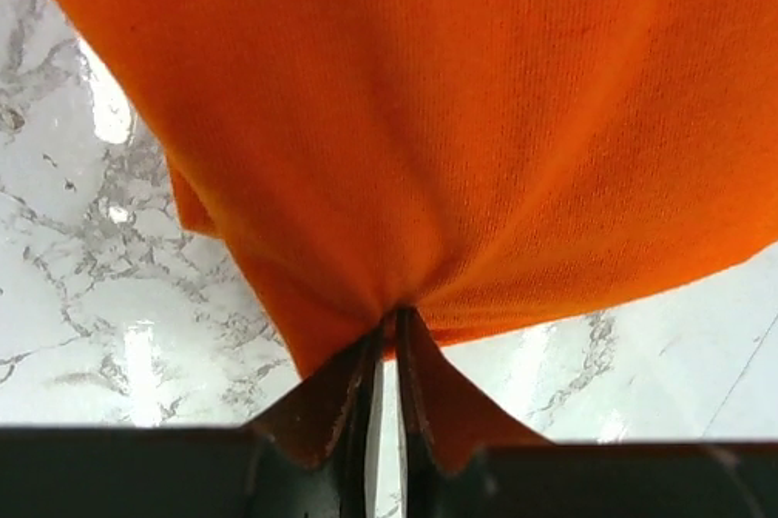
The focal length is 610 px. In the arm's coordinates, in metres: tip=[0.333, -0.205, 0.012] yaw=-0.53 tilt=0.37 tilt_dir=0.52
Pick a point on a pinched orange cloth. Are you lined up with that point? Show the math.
Pinched orange cloth: at (497, 105)
Going straight down, the gripper lands at: (384, 324)
Gap right in the picture ≈ 0.023 m
Gap up in the picture ≈ 0.056 m
Picture right, in the arm's axes = (cos(yaw), sin(yaw)) = (cos(-0.53), sin(-0.53)) = (0.863, -0.506)
Picture up, in the arm's axes = (-sin(yaw), cos(yaw)) = (0.506, 0.863)
Move = gap right · picture right + gap up · picture up = 0.023 · (0.863, -0.506) + 0.056 · (0.506, 0.863) = (0.048, 0.037) m
Goal = tip + move = (0.333, -0.205) + (0.048, 0.037) = (0.381, -0.168) m
Length of the move = √(0.048² + 0.037²) = 0.061 m
Lined up (within 0.02 m)? 0.061 ≥ 0.02, so no
